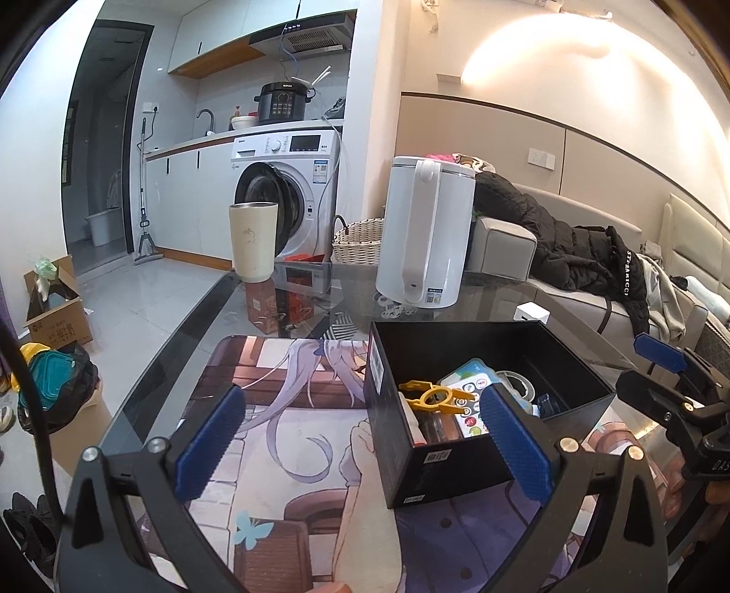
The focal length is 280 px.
point (457, 520) depth estimate = 0.133 meters.
Euclidean point (591, 184)–point (387, 217) = 1.640 meters.
point (387, 217) depth (from camera) = 0.412 meters.
point (368, 359) depth = 0.224 meters.
point (440, 253) depth (from camera) = 0.395 meters.
